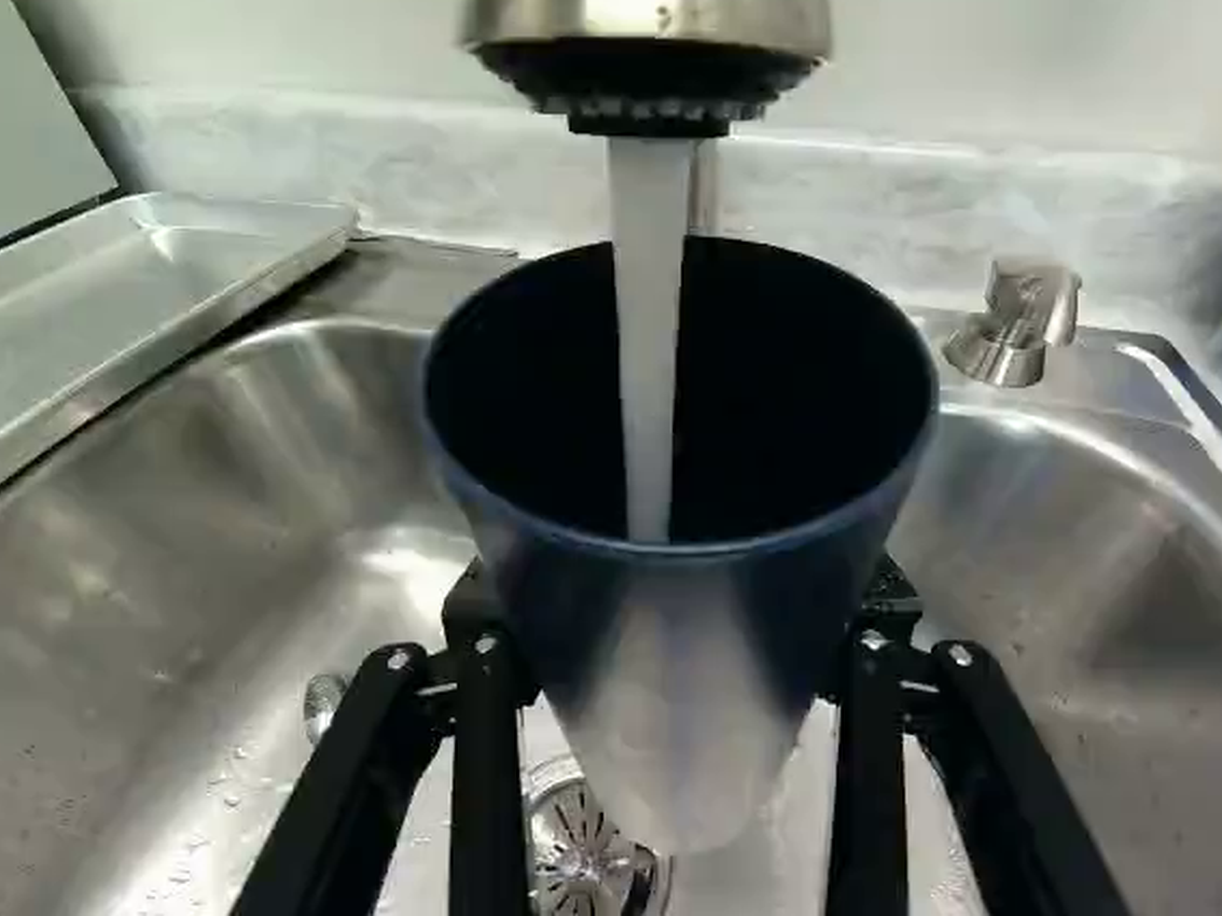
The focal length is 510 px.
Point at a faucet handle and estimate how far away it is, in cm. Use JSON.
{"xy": [1018, 324], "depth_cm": 25.6}
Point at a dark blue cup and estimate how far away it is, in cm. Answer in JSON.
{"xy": [667, 636], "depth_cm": 6.9}
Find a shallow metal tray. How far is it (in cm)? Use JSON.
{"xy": [248, 248], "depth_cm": 36.1}
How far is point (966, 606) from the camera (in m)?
0.299
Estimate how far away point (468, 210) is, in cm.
37.5
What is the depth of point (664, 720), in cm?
8.7
